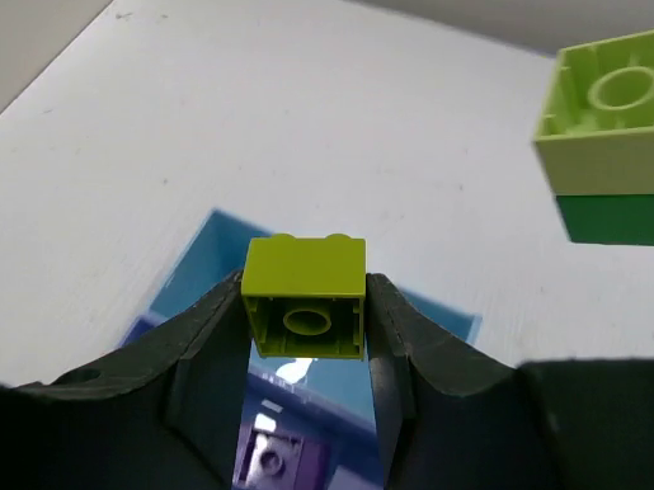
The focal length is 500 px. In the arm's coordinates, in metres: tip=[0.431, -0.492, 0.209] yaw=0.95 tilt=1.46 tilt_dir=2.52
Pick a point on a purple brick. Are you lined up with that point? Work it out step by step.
Purple brick: pixel (269, 457)
Spot straight below the gripper: (306, 282)
Error right in the picture ≈ -0.024 m
Error up in the picture ≈ -0.026 m
Picture right, in the arm's axes = (cos(yaw), sin(yaw)) = (cos(0.95), sin(0.95)) = (0.582, 0.813)
Picture up, in the arm's axes = (-sin(yaw), cos(yaw)) = (-0.813, 0.582)
Move = error right × picture right + error up × picture up = -0.024 × (0.582, 0.813) + (-0.026) × (-0.813, 0.582) = (0.007, -0.035) m
Target = tip + move = (0.431, -0.492) + (0.007, -0.035) = (0.438, -0.527) m
Length of the move = √(0.007² + (-0.035)²) = 0.036 m
Lined up (within 0.02 m)? 0.036 ≥ 0.02, so no
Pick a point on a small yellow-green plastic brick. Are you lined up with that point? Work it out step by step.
Small yellow-green plastic brick: pixel (305, 293)
Spot straight below the gripper: (306, 282)
Error right in the picture ≈ 0.001 m
Error up in the picture ≈ -0.014 m
Picture right, in the arm's axes = (cos(yaw), sin(yaw)) = (cos(0.95), sin(0.95)) = (0.582, 0.813)
Picture up, in the arm's axes = (-sin(yaw), cos(yaw)) = (-0.813, 0.582)
Move = error right × picture right + error up × picture up = 0.001 × (0.582, 0.813) + (-0.014) × (-0.813, 0.582) = (0.012, -0.007) m
Target = tip + move = (0.431, -0.492) + (0.012, -0.007) = (0.443, -0.499) m
Length of the move = √(0.012² + (-0.007)²) = 0.014 m
Lined up (within 0.02 m)? 0.014 < 0.02, so yes
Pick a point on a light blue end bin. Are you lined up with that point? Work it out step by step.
Light blue end bin: pixel (198, 259)
Spot straight below the gripper: (306, 282)
Error right in the picture ≈ -0.068 m
Error up in the picture ≈ 0.077 m
Picture right, in the arm's axes = (cos(yaw), sin(yaw)) = (cos(0.95), sin(0.95)) = (0.582, 0.813)
Picture up, in the arm's axes = (-sin(yaw), cos(yaw)) = (-0.813, 0.582)
Move = error right × picture right + error up × picture up = -0.068 × (0.582, 0.813) + 0.077 × (-0.813, 0.582) = (-0.102, -0.010) m
Target = tip + move = (0.431, -0.492) + (-0.102, -0.010) = (0.329, -0.502) m
Length of the move = √((-0.102)² + (-0.010)²) = 0.102 m
Lined up (within 0.02 m)? 0.102 ≥ 0.02, so no
